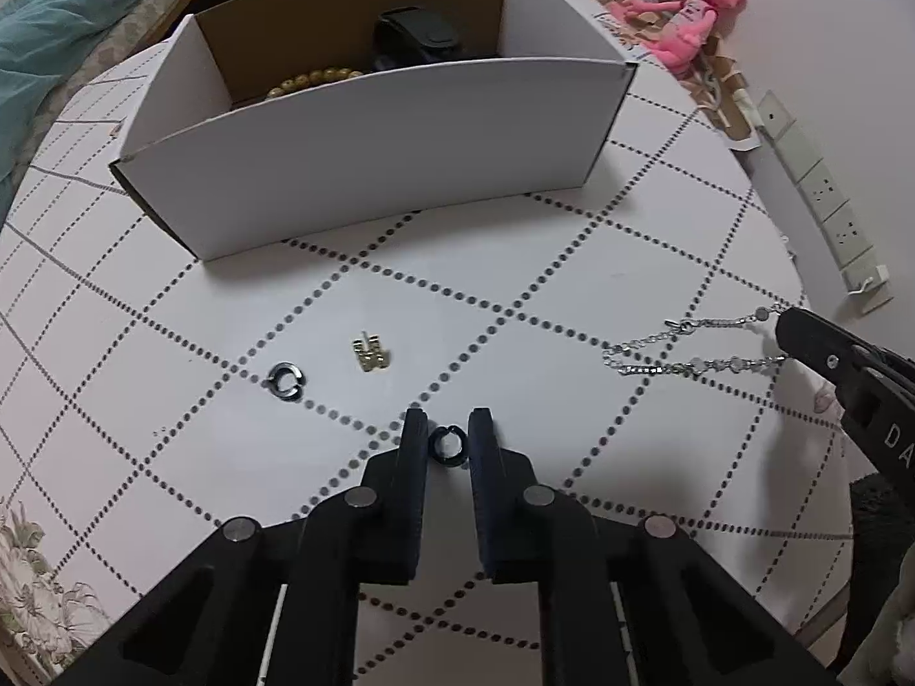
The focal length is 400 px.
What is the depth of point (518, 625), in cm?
10.4
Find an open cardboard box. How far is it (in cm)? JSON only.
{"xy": [377, 149], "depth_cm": 12.4}
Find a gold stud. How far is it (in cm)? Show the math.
Pixel: (371, 354)
Opposite edges: (362, 331), (379, 369)
Size in pixels = sqrt((379 - 362)^2 + (369 - 331)^2) = 42 px
Actual size: about 1.5 cm
Depth = focal length * actual size / size in pixels = 400 * 1.5 / 42 = 14.3 cm
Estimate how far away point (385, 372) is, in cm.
13.8
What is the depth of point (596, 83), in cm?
11.1
